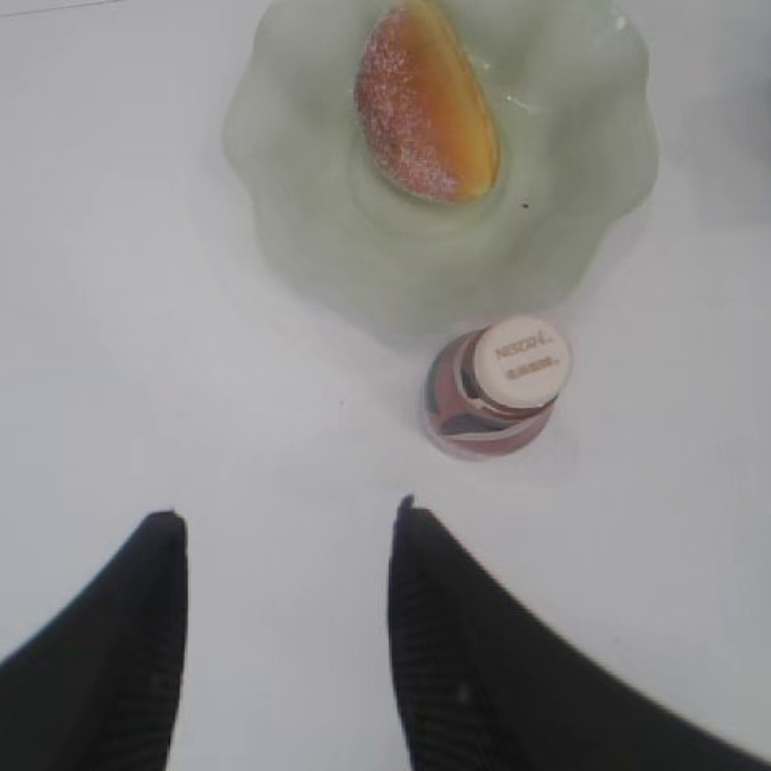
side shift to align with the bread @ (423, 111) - Right by 0.071 m
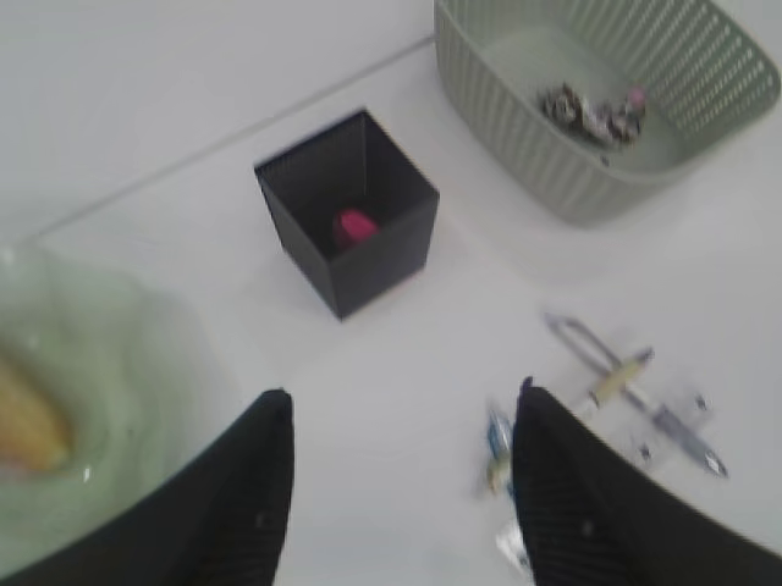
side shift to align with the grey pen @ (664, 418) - Right by 0.161 m
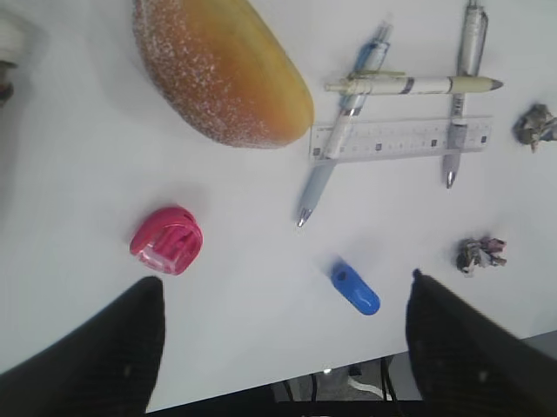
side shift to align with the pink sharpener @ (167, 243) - Left by 0.072 m
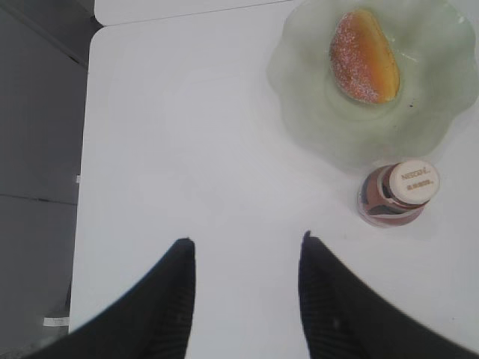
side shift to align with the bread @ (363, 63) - Right by 0.127 m
